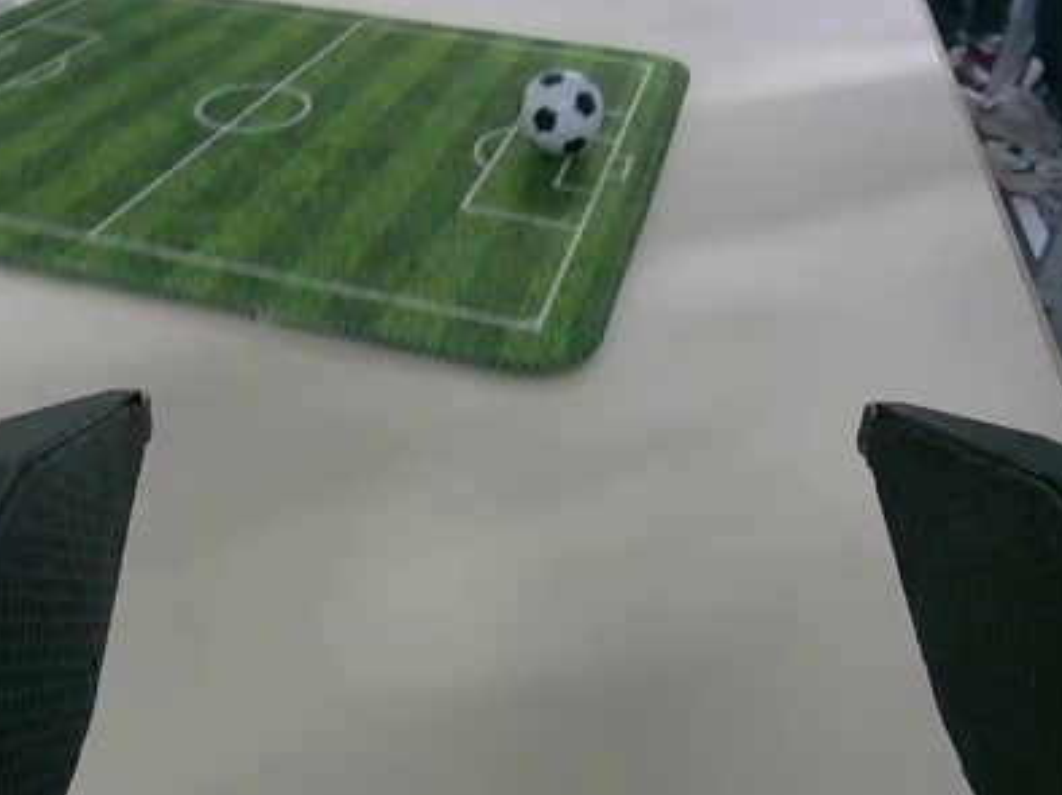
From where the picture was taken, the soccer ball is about 10.9 inches away.
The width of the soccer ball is 0.8 inches.
